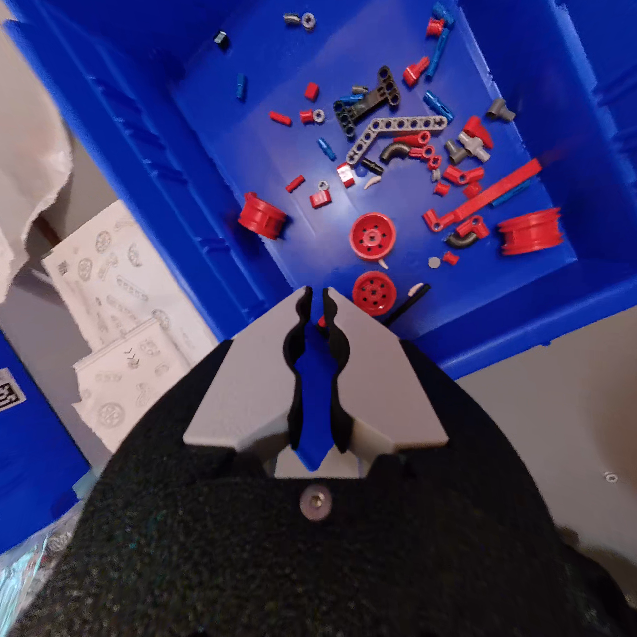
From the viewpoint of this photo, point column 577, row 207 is 16.1 cm away.
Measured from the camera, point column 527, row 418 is 21.6 cm away.
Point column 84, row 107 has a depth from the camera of 12.4 cm.
